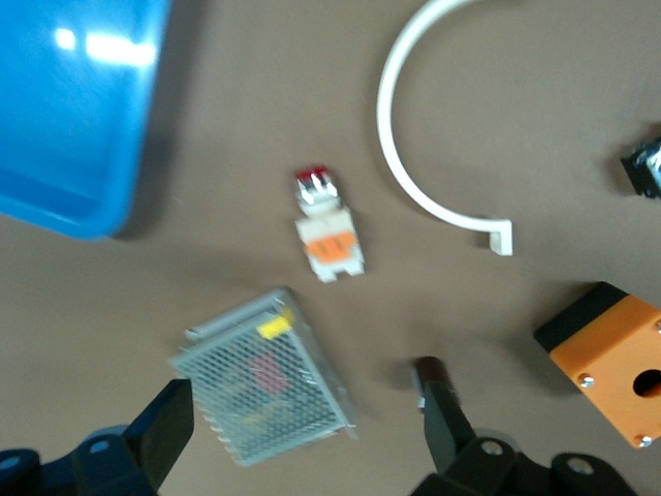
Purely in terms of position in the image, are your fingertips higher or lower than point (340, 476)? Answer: higher
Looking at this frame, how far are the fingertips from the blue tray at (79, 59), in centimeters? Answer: approx. 29.0 centimeters
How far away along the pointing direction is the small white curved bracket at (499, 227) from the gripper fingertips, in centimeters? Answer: approx. 11.6 centimeters
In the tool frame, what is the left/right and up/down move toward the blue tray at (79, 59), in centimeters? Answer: left by 17.2 centimeters / up by 18.9 centimeters
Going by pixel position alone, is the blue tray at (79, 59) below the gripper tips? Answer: no
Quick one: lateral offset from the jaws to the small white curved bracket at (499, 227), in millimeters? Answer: right by 124 millimeters
